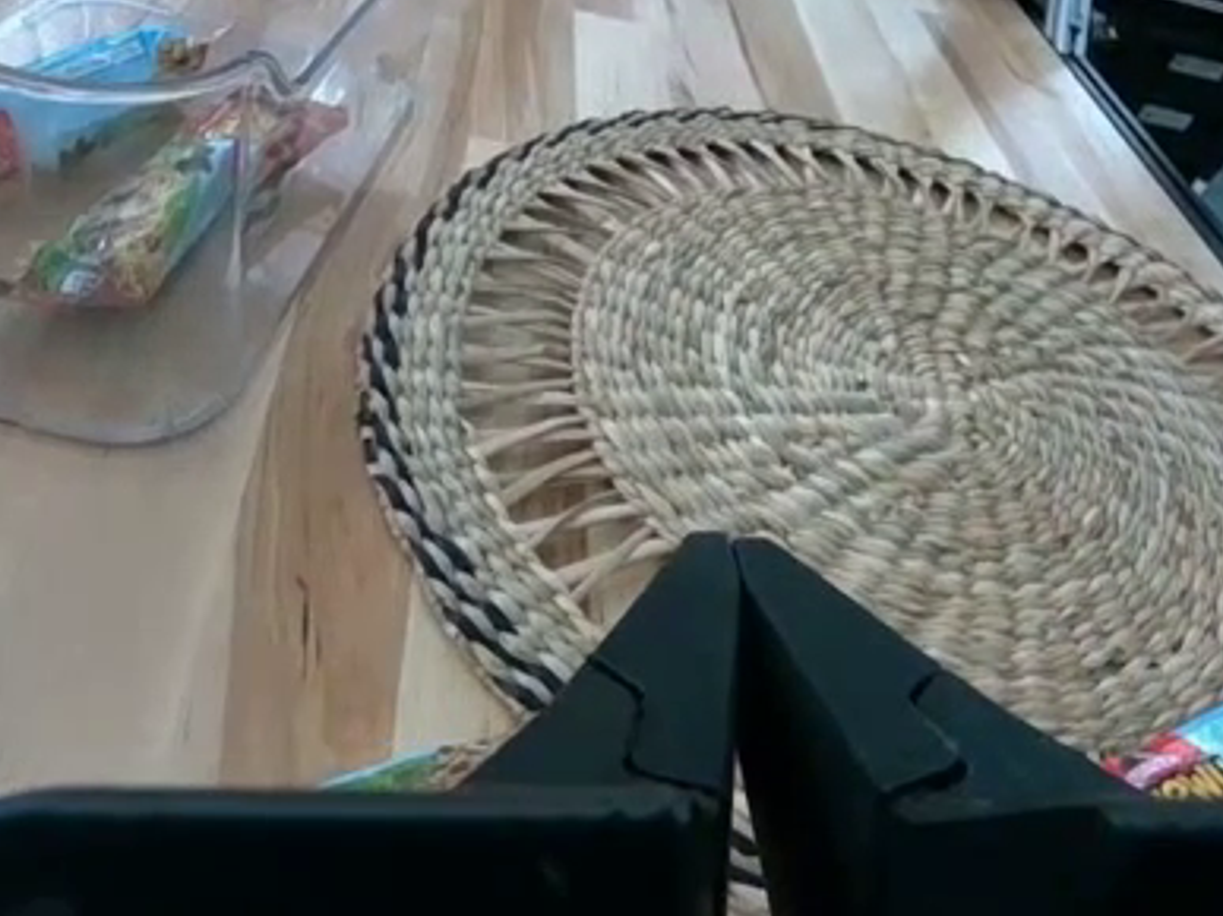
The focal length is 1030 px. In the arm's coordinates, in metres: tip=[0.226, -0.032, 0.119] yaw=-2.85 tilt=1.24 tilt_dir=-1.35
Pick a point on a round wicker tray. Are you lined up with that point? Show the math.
Round wicker tray: pixel (753, 326)
Where the gripper would land if lowered straight down: below the picture
Offset right in the picture ≈ 0.048 m
Offset up in the picture ≈ 0.218 m
Picture right, in the arm's axes = (cos(yaw), sin(yaw)) = (cos(-2.85), sin(-2.85)) = (-0.958, -0.287)
Picture up, in the arm's axes = (-sin(yaw), cos(yaw)) = (0.287, -0.958)
Move = offset right * picture right + offset up * picture up = 0.048 * (-0.958, -0.287) + 0.218 * (0.287, -0.958) = (0.017, -0.223) m
Target = tip + move = (0.226, -0.032) + (0.017, -0.223) = (0.243, -0.255) m
Distance to move = sqrt(0.017^2 + (-0.223)^2) = 0.224 m
Lined up (within 0.02 m)? 0.224 >= 0.02, so no
